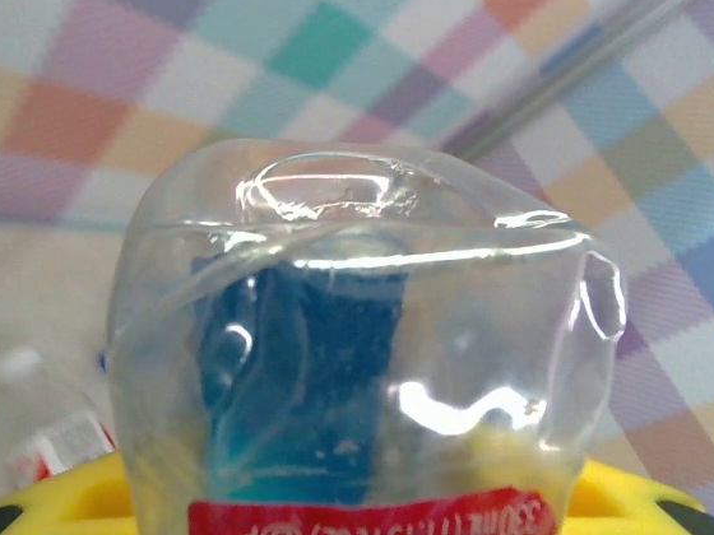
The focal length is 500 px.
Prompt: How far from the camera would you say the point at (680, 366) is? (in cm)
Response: approx. 66.8 cm

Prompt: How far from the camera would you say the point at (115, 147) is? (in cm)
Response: approx. 47.7 cm

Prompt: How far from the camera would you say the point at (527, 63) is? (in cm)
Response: approx. 69.1 cm

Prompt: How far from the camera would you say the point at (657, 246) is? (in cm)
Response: approx. 68.3 cm

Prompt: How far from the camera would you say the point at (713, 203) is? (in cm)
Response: approx. 64.7 cm

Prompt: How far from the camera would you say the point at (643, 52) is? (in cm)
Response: approx. 68.9 cm

